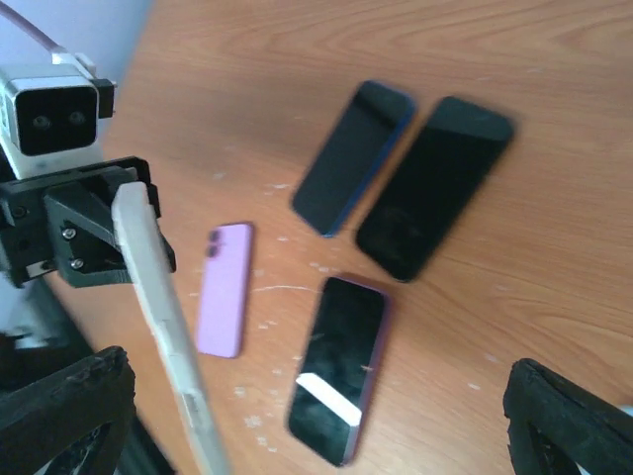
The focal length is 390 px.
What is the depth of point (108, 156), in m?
0.717
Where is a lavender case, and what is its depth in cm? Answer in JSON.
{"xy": [227, 264], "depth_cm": 44.0}
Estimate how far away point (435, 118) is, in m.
0.317
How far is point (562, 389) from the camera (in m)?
0.077
